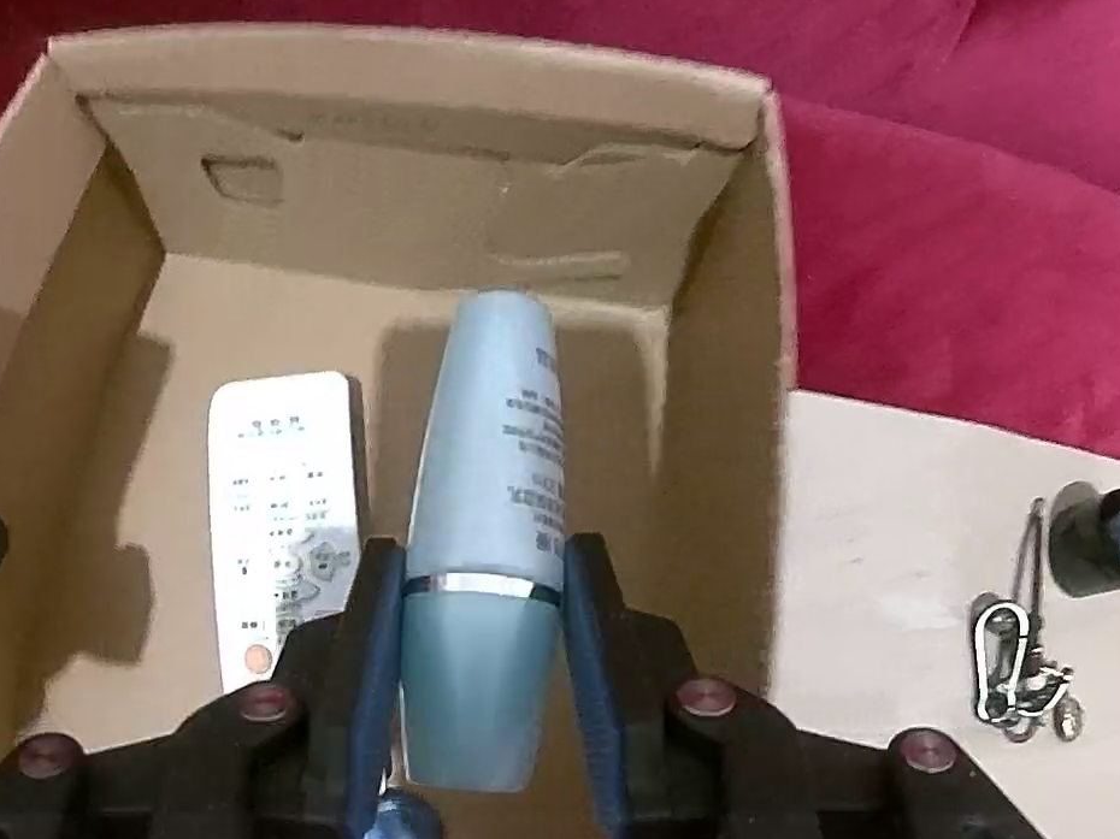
A hand reaching in from which edge of the photo is more likely to knock the white remote at x=288, y=496, left or right?
left
If a detector's box for the white remote at x=288, y=496 landed squarely on the small black cylinder at x=1102, y=536, is the box displaced to the left or right of where it belongs?
right
If a robot cleared objects in order of distance from the camera, farthest first, would the pale blue bottle at x=497, y=445 be cleared before the white remote at x=288, y=496?
no
From the viewpoint of someone facing the lens, which side is the pale blue bottle at x=497, y=445 on when compared to the small black cylinder at x=1102, y=536, right or left?
right
If the rule is 'grab the pale blue bottle at x=497, y=445 unless it is closer to the camera than the small black cylinder at x=1102, y=536', should the pale blue bottle at x=497, y=445 be grabbed?
no
